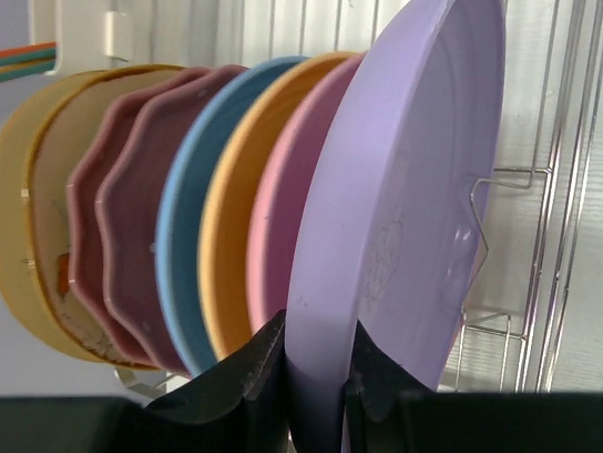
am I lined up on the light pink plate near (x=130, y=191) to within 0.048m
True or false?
false
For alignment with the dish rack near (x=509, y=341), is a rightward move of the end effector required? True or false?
true
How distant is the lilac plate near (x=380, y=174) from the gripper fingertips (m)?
approximately 0.072m
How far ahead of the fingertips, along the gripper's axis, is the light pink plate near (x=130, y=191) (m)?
approximately 0.082m
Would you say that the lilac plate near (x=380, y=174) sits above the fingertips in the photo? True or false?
true
